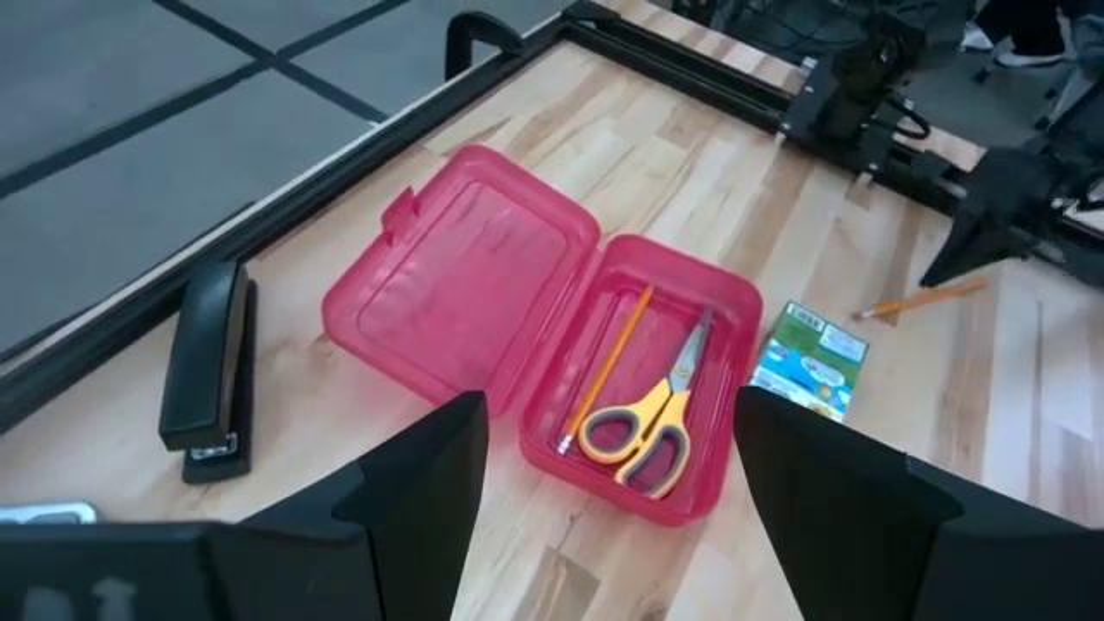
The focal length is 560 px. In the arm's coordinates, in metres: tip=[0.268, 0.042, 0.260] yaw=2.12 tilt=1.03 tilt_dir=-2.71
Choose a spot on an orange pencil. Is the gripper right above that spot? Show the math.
Orange pencil: pixel (611, 361)
Spot straight below the gripper: below the image
Error right in the image ≈ 0.080 m
Error up in the image ≈ 0.189 m
Image right, in the arm's axes = (cos(yaw), sin(yaw)) = (cos(2.12), sin(2.12)) = (-0.522, 0.853)
Image up, in the arm's axes = (-sin(yaw), cos(yaw)) = (-0.853, -0.522)
Move = error right × image right + error up × image up = 0.080 × (-0.522, 0.853) + 0.189 × (-0.853, -0.522) = (-0.203, -0.030) m
Goal = tip + move = (0.268, 0.042) + (-0.203, -0.030) = (0.065, 0.012) m
Length of the move = √((-0.203)² + (-0.030)²) = 0.205 m
Lined up (within 0.02 m)? 0.205 ≥ 0.02, so no
